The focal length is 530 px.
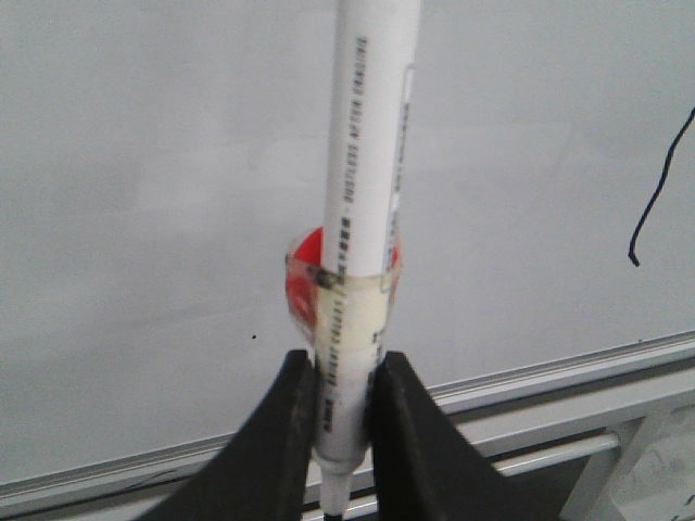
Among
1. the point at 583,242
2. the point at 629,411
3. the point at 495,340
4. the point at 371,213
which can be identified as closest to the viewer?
the point at 371,213

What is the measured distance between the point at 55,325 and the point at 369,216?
0.138 metres

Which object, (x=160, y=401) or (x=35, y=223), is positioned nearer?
(x=35, y=223)

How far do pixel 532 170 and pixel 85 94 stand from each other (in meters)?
0.146

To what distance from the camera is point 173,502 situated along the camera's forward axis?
0.209ft

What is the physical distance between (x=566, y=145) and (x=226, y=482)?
16.7cm

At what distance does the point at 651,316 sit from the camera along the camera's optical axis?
0.909 ft

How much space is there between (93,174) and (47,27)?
0.132 ft

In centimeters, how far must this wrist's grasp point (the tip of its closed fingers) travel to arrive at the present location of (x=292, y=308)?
2.2

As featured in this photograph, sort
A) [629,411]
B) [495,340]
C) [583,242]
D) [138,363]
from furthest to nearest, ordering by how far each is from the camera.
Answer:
[629,411], [495,340], [583,242], [138,363]

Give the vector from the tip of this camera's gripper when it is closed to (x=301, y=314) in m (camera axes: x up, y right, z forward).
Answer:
(0.017, -0.010, 0.001)

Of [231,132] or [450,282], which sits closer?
[231,132]

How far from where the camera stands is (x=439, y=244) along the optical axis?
205mm

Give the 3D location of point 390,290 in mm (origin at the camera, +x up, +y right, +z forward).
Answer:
(-10, 8, 107)

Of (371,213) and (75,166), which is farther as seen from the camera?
(75,166)

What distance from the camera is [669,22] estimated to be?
17.2 cm

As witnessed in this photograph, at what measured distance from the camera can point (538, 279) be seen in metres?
0.234

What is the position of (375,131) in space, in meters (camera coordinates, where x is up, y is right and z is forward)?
(0.017, 0.004, 0.087)

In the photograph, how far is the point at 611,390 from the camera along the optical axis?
32.5 cm

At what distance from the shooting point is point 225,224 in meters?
0.174

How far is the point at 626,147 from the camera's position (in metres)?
0.199

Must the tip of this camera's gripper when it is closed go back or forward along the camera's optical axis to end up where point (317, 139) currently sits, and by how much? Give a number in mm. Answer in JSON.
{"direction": "forward", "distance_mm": 47}

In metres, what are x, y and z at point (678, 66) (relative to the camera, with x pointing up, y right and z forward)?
(0.058, 0.112, 0.183)

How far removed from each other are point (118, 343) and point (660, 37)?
21.1cm

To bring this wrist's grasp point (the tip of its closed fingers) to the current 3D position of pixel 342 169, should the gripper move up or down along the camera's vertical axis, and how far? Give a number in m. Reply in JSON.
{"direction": "up", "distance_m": 0.045}

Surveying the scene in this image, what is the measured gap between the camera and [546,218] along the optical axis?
212mm

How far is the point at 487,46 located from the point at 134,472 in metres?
0.225
